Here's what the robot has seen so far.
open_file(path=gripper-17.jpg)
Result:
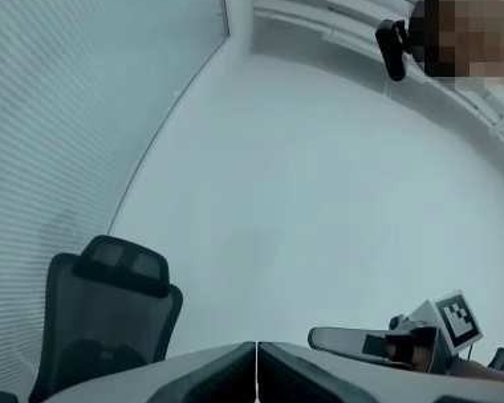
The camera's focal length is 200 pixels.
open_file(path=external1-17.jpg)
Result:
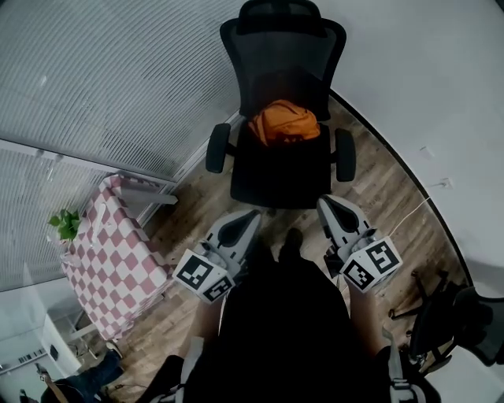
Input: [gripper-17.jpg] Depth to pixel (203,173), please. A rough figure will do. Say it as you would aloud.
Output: One hundred thirteen centimetres.
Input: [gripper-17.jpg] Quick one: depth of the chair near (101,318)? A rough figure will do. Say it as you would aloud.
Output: Fifty-two centimetres.
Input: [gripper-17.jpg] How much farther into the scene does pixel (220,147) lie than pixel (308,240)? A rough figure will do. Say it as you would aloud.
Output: Eighteen centimetres.
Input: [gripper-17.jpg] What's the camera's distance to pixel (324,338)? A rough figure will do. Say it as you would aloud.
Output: Seventeen centimetres.
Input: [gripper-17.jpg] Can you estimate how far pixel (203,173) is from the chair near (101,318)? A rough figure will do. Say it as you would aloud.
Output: Eighty-six centimetres.
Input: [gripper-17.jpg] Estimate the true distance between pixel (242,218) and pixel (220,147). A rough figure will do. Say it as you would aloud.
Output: Forty-five centimetres.
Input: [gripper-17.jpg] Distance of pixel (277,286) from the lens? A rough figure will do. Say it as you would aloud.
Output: Ninety-four centimetres.
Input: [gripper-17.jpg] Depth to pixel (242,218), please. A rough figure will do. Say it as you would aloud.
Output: One hundred five centimetres.
